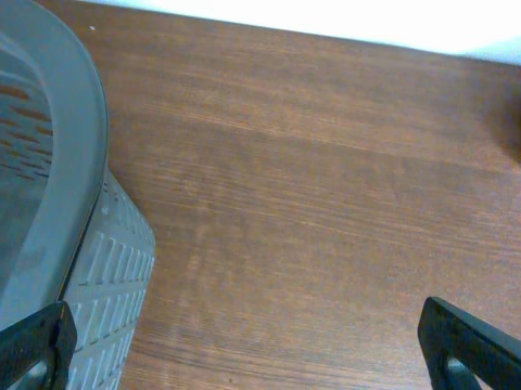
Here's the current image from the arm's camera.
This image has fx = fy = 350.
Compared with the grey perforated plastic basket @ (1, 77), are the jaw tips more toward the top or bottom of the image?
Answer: bottom
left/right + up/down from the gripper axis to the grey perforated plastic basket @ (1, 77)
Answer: left 5.4 in, up 1.8 in
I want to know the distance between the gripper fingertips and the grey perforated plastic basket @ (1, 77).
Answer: roughly 7.8 in
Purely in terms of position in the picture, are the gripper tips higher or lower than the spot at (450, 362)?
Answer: higher
